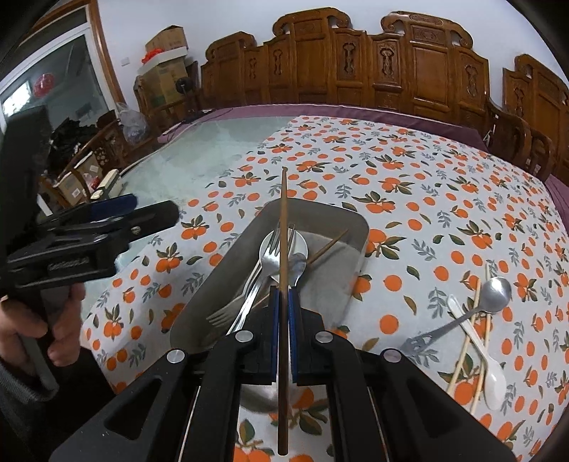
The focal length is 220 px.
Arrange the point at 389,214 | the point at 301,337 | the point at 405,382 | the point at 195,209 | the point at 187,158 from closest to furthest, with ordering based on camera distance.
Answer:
the point at 405,382 → the point at 301,337 → the point at 389,214 → the point at 195,209 → the point at 187,158

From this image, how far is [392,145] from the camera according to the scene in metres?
0.422

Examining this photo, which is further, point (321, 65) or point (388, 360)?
point (321, 65)

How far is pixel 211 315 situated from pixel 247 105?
1.625 meters

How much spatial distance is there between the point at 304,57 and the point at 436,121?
0.860 meters

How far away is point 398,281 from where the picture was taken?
217 millimetres

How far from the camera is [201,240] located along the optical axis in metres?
0.316

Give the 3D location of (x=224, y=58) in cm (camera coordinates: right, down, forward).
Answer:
(-47.1, -144.8, 125.0)

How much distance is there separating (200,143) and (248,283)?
2.008ft

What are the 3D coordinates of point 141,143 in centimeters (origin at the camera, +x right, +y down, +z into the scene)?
(-117.5, -80.0, 141.2)

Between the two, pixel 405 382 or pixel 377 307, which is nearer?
pixel 405 382

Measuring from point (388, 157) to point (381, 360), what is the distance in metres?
0.427

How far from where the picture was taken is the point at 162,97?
4.431 feet

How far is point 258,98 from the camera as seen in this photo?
52.49 inches

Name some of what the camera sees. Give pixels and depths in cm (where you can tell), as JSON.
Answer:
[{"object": "steel spoon", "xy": [494, 295]}, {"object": "orange-print tablecloth", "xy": [427, 171], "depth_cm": 34.3}, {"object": "white plastic spoon", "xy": [493, 380]}, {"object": "dark brown wooden chopstick", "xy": [283, 249], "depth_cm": 14.1}, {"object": "rectangular grey metal tray", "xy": [356, 227], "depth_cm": 22.8}]

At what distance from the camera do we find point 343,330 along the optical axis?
0.195 meters

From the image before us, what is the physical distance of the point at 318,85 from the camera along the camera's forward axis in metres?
1.073

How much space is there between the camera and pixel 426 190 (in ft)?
1.011
